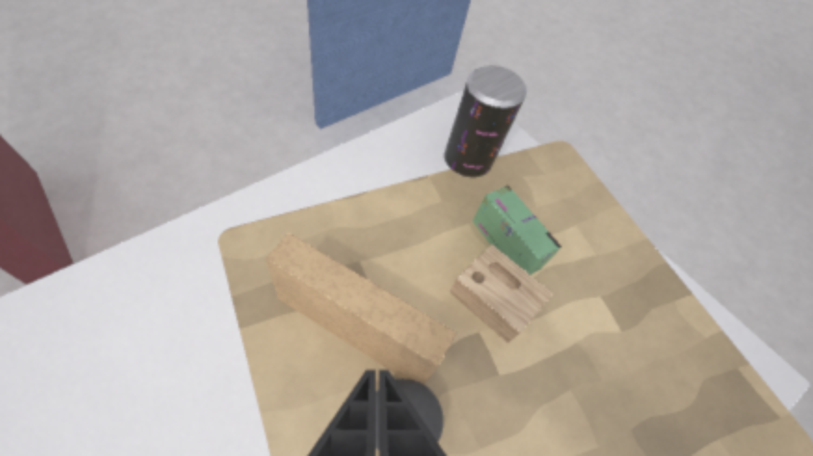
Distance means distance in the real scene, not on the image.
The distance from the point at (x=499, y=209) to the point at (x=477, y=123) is 10.0 cm.
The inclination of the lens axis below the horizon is 56°.
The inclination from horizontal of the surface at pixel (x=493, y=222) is 89°.
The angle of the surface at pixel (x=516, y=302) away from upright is 90°.
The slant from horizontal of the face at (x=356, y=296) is 0°.
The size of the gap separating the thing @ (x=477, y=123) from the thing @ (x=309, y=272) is 23.1 cm.
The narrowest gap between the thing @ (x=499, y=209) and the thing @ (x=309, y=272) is 13.9 cm.
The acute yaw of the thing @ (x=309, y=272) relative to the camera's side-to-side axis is 29°.
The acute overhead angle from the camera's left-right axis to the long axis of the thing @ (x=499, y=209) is 58°.
